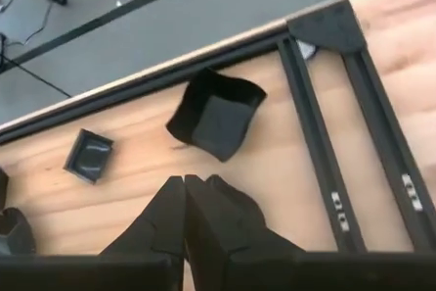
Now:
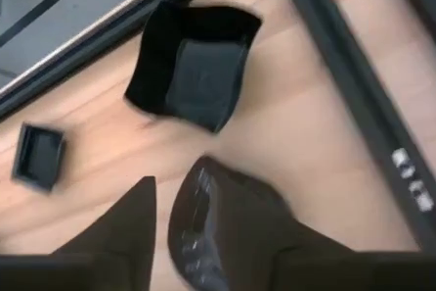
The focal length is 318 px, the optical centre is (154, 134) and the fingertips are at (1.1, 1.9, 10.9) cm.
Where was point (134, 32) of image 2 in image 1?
[179, 82]
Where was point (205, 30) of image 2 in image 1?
[228, 92]
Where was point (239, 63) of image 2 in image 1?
[246, 119]
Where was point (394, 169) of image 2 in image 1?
[331, 202]
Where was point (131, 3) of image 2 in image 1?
[183, 62]
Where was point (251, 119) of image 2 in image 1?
[247, 157]
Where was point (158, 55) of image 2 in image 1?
[192, 102]
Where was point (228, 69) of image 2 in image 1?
[238, 121]
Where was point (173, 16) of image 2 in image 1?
[209, 78]
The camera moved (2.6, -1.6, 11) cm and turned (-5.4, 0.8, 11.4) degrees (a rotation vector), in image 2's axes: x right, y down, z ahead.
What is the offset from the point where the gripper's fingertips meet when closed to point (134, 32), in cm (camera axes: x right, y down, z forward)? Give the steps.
Match in image 1: (179, 82)
Lens distortion: small
Without the rotation = (179, 82) rotated by (5.4, -0.8, -11.4) degrees = (161, 47)
Shift in x = 161 − 134 = 27 px
Pixels from centre = 161 − 154 = 7 px
Depth = (focal length × move right − pixels from centre × move ahead) / shift = (318 × 2.6 − 7 × 11) / 27 = (826.8 − 77) / 27 = 749.8 / 27 = 27.8 cm
Right of the camera = (x − centre x) × depth / focal length = (134 − 154) × 27.8 / 318 = -1.7 cm
Down from the camera = (y − centre y) × depth / focal length = (32 − 134) × 27.8 / 318 = -8.9 cm
Offset = (right, down, depth) − fingertips = (-1.7, -8.9, 27.8) − (1.1, 1.9, 10.9) = (-2.8, -10.8, 16.9) cm
Is that point where the fingertips would close? no
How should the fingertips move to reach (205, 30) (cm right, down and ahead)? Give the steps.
Match in image 1: (228, 92)
Lens distortion: small, but there's too little parallax to triangulate reliably
Depth by eye ≈ 24.4 cm
Right of the camera = (x − centre x) × depth / focal length = (205 − 154) × 24.4 / 318 = 3.9 cm
Down from the camera = (y − centre y) × depth / focal length = (30 − 134) × 24.4 / 318 = -8.0 cm
Offset = (right, down, depth) − fingertips = (3.9, -8.0, 24.4) − (1.1, 1.9, 10.9) = (2.8, -9.9, 13.5) cm
Is that point where the fingertips would close? no
